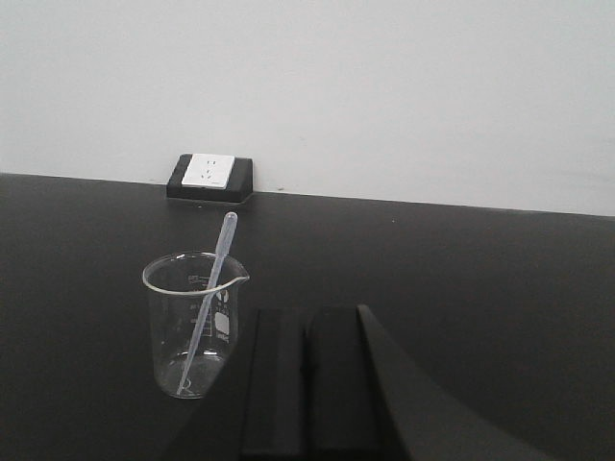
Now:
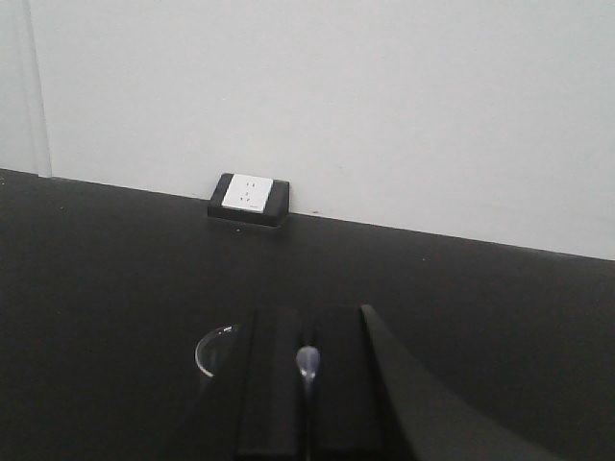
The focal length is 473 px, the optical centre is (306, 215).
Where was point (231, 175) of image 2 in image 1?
[190, 155]
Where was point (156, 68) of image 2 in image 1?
[105, 49]
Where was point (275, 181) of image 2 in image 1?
[237, 158]
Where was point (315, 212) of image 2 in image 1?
[280, 189]
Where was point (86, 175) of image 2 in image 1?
[37, 168]
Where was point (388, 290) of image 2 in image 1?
[357, 245]
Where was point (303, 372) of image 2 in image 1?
moved
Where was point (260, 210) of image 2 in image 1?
[223, 186]
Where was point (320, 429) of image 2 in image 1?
on the gripper
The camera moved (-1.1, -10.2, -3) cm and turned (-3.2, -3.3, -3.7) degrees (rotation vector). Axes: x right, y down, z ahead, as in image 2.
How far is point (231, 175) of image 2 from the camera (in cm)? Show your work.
Same point in image 1: (190, 155)
Lens distortion: small
Corrected for the turn = (190, 155) rotated by (3.2, 3.3, 3.7) degrees = (223, 122)
Shift in y = 122 - 175 = -53 px
Pixels from centre = 122 - 215 = -93 px
Depth = (focal length * move down - pixels from centre * move ahead) / shift = (473 * (-10.2) - (-93) * (-3)) / (-53) = (-4824.6 - 279) / (-53) = -5103.6 / (-53) = 96.3 cm
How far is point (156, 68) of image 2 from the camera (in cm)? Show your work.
Same point in image 1: (105, 49)
Lens distortion: small
Corrected for the turn = (105, 49) rotated by (3.2, 3.3, 3.7) degrees = (144, 11)
Shift in y = 11 - 68 = -57 px
Pixels from centre = 11 - 215 = -204 px
Depth = (focal length * move down - pixels from centre * move ahead) / shift = (473 * (-10.2) - (-204) * (-3)) / (-57) = (-4824.6 - 612) / (-57) = -5436.6 / (-57) = 95.4 cm
